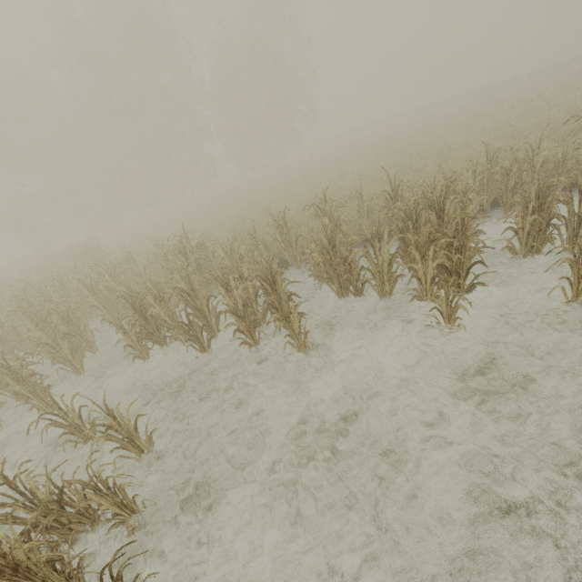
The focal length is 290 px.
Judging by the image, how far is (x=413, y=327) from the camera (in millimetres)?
5438

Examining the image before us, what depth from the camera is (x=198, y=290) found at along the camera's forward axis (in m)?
6.36

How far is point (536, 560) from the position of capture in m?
2.66

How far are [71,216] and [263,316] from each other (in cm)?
3320

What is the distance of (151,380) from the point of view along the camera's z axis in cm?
650

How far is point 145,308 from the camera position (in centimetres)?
700

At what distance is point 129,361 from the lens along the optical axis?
745 centimetres

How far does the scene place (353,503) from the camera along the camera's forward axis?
346 cm

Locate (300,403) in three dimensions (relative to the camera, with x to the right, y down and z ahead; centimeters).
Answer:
(16, 186, 482)

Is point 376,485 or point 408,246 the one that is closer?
point 376,485

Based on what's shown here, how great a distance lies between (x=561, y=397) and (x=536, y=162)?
6.19 m

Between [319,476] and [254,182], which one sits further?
[254,182]

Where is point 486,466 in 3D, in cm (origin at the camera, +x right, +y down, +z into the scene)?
(225, 203, 336)

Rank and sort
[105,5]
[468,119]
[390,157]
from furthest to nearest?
[105,5]
[468,119]
[390,157]

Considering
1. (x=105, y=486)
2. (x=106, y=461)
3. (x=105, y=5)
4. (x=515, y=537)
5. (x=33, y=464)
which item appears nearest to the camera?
(x=515, y=537)

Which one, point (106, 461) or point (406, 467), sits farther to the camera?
point (106, 461)

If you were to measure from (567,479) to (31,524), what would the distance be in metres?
6.01

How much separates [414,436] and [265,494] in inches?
83.3

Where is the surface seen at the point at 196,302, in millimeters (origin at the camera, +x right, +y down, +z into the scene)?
(-2014, 243, 6227)

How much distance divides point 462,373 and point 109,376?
7.64m

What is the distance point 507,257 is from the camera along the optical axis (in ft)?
20.3

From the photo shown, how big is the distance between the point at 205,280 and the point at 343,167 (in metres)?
14.3

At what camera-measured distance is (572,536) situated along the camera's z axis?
2.72 m
